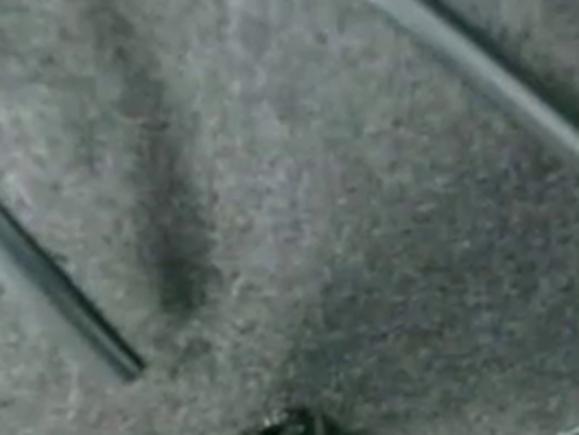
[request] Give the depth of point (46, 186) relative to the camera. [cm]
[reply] Around 10.6 cm.
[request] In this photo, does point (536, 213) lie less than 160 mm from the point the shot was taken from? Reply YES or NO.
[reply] YES
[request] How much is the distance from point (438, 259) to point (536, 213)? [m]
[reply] Roughly 0.012 m in a straight line.
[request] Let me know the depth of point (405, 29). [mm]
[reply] The depth is 91 mm.
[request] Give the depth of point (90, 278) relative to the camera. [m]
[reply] Estimated at 0.110 m.
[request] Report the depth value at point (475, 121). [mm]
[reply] Somewhere near 95 mm.
